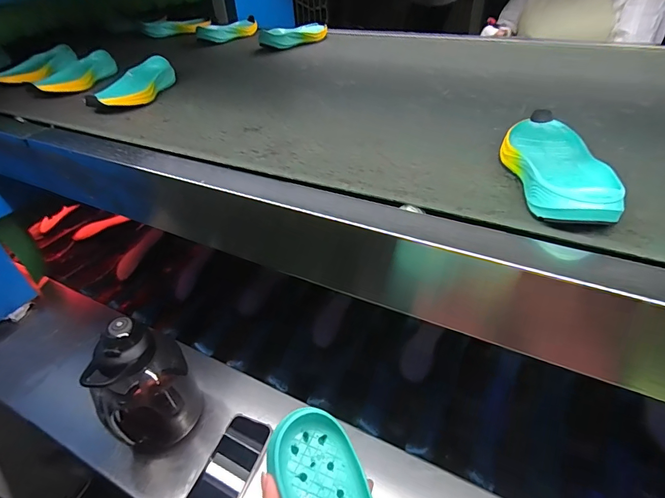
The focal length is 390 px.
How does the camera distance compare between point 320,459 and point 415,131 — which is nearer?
point 320,459

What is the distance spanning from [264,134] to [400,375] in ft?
1.635

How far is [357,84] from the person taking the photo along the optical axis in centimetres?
69.8

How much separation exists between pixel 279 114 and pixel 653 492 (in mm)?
834

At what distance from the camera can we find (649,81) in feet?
2.063

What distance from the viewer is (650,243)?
319 mm

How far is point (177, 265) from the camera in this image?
1.173m

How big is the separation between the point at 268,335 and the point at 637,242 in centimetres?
68.1

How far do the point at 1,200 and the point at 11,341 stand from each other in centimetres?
29.4

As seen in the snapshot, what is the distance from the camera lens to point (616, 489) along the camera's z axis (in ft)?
2.022

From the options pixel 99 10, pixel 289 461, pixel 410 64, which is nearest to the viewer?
pixel 289 461

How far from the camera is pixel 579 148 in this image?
41.7 centimetres

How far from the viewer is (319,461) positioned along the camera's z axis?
32.2 centimetres

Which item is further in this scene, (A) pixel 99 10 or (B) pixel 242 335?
(A) pixel 99 10

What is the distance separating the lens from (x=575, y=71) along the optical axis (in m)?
0.678

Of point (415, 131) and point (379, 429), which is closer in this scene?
point (415, 131)

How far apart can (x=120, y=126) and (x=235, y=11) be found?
2.785 feet

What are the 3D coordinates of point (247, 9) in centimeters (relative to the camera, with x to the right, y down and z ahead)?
(-27.3, -77.2, 125.2)

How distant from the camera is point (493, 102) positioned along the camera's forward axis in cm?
58.2

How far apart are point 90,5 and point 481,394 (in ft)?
4.082

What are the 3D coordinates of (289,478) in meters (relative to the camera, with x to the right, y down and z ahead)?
(-0.034, 0.183, 0.308)

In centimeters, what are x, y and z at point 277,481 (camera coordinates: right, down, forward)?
(-4.2, 17.8, 29.7)

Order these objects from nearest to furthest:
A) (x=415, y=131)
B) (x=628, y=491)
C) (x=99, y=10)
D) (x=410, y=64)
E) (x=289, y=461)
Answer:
(x=289, y=461) → (x=415, y=131) → (x=628, y=491) → (x=410, y=64) → (x=99, y=10)
